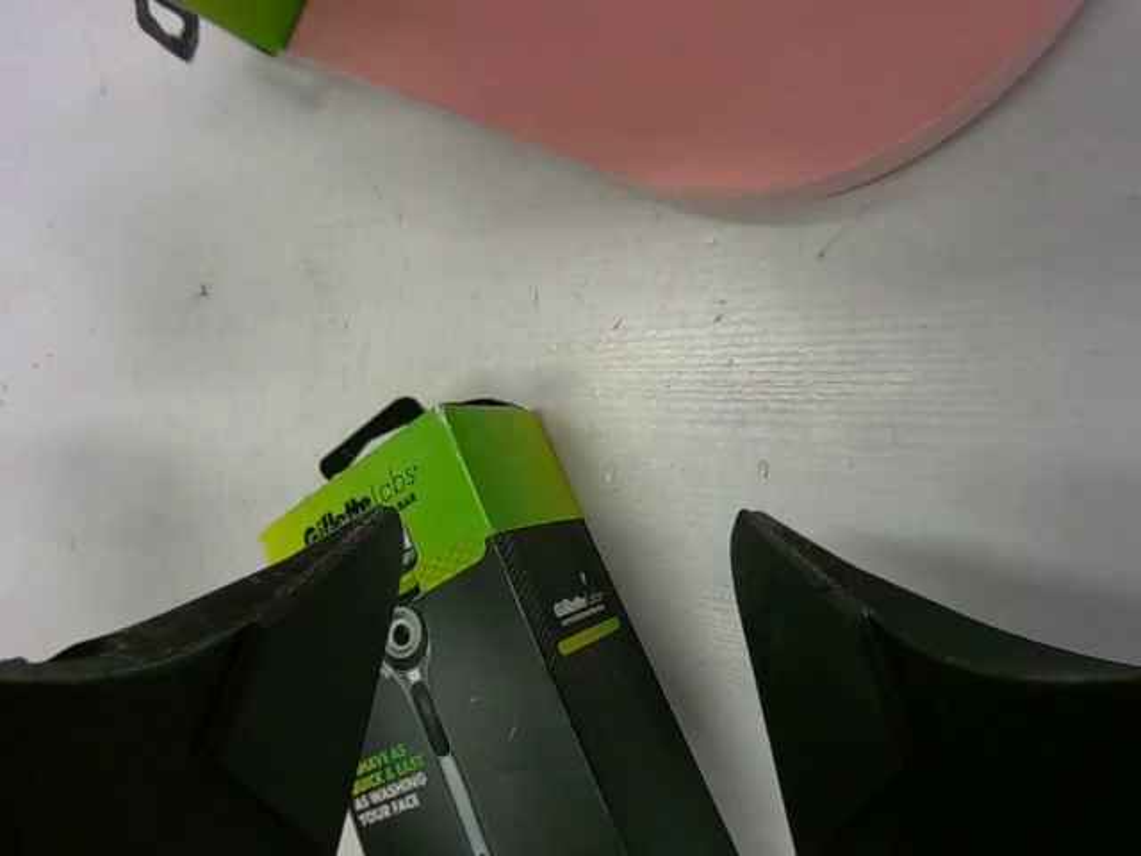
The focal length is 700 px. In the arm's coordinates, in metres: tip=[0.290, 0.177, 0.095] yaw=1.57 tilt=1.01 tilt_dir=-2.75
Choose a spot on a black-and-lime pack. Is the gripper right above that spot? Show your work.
Black-and-lime pack: pixel (525, 735)
Where the gripper would land: (703, 492)
Gap right in the picture ≈ -0.032 m
Gap up in the picture ≈ -0.067 m
Picture right, in the arm's axes = (cos(yaw), sin(yaw)) = (cos(1.57), sin(1.57)) = (0.001, 1.000)
Picture up, in the arm's axes = (-sin(yaw), cos(yaw)) = (-1.000, 0.001)
Move = gap right · picture right + gap up · picture up = -0.032 · (0.001, 1.000) + (-0.067) · (-1.000, 0.001) = (0.067, -0.032) m
Goal = tip + move = (0.290, 0.177) + (0.067, -0.032) = (0.357, 0.145) m
Length of the move = √(0.067² + (-0.032)²) = 0.074 m
Lined up (within 0.02 m)? 0.074 ≥ 0.02, so no
